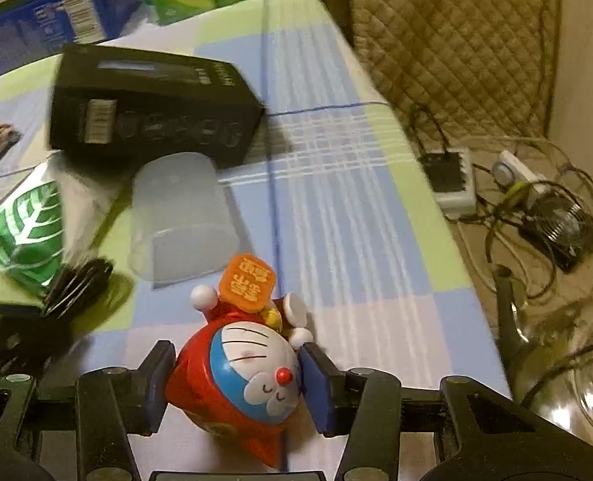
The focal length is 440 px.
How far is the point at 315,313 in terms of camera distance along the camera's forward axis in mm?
200

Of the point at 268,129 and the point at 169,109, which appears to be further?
the point at 268,129

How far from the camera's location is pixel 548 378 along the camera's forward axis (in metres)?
0.321

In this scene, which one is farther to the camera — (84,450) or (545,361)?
(545,361)

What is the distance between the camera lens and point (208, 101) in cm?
24.4

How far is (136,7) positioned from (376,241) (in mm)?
572

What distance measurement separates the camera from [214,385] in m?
0.116

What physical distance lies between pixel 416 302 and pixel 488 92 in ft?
2.219

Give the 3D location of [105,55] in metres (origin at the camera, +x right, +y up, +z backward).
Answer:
(-0.122, 0.124, -0.250)

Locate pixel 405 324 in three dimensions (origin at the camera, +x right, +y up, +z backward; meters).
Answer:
(0.049, -0.037, -0.191)

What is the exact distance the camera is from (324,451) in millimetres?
155

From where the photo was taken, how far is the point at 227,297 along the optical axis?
14.2 centimetres

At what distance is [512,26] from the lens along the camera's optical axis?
63.7 cm

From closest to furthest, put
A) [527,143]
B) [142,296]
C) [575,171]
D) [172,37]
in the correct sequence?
[142,296]
[172,37]
[575,171]
[527,143]

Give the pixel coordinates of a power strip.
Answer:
(460,204)

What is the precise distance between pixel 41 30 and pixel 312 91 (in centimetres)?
40.5

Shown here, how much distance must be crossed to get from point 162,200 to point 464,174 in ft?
1.826

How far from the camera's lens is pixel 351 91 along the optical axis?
13.16 inches
